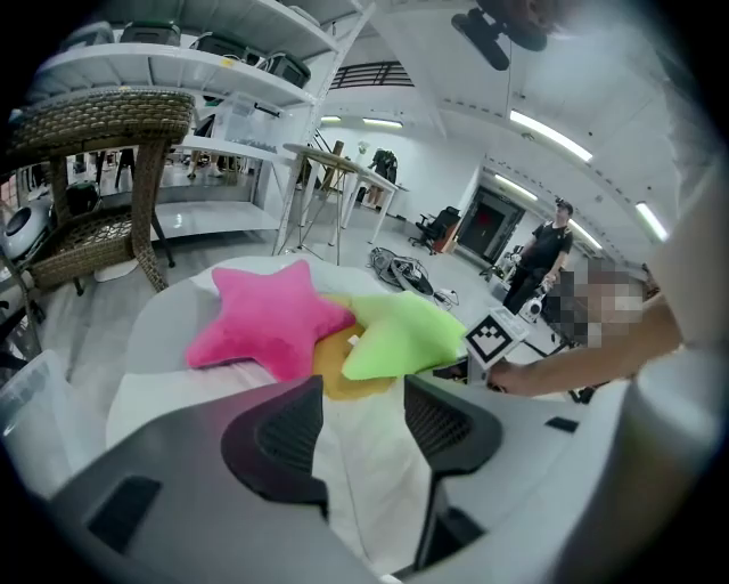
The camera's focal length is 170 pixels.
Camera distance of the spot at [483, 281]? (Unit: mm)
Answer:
Roughly 3434 millimeters from the viewpoint.
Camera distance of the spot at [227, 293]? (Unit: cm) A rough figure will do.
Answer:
Somewhere near 32 centimeters.
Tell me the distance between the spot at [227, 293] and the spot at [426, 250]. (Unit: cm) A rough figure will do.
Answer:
About 371 centimeters.
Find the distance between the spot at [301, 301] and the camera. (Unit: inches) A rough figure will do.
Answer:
Looks like 15 inches.
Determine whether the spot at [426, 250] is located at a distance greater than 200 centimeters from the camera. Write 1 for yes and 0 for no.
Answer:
1
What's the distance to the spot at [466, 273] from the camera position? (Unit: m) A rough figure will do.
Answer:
I'd say 3.31 meters.
